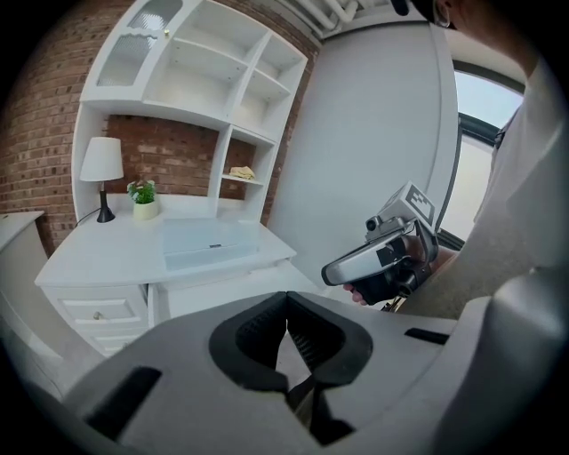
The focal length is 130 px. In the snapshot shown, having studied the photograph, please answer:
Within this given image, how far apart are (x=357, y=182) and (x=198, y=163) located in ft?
3.24

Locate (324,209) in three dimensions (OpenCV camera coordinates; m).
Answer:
(0.266, -0.116, 0.874)

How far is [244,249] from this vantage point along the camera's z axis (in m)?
0.49

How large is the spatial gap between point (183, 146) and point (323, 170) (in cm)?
91.0

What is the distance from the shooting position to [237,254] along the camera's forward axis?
1.567 ft

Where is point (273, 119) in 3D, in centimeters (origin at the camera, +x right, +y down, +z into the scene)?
(-6.9, -67.2, 70.8)

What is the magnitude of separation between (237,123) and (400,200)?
70.6cm

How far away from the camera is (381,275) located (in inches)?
5.86

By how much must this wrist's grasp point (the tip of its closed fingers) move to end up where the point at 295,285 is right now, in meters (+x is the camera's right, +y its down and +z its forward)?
(0.043, 0.216, 0.466)

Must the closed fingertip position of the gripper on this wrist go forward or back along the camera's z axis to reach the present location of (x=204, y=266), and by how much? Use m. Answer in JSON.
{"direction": "forward", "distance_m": 0.276}

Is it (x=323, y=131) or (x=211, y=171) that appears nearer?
(x=211, y=171)

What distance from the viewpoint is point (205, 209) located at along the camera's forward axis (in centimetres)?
80.2

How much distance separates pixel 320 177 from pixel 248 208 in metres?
0.55

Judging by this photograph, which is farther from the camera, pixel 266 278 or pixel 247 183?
pixel 247 183

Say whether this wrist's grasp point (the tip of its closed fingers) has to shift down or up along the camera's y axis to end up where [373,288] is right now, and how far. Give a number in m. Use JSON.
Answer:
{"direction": "down", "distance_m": 0.031}

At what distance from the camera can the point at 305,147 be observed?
3.140ft

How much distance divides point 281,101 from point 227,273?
0.99 metres

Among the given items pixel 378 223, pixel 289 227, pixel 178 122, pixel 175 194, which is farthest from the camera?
pixel 289 227

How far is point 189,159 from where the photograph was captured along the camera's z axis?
2.244ft

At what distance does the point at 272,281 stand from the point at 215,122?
31.62 inches

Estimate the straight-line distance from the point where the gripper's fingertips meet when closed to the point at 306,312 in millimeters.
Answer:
30

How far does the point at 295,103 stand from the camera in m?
0.93

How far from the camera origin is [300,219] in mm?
1036

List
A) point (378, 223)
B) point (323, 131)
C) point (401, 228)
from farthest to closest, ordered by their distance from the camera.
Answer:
point (323, 131) > point (378, 223) > point (401, 228)

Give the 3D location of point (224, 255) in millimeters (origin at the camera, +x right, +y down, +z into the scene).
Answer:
(-209, 102, 440)

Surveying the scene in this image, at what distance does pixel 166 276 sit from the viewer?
0.29 meters

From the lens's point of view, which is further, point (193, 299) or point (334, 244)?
point (334, 244)
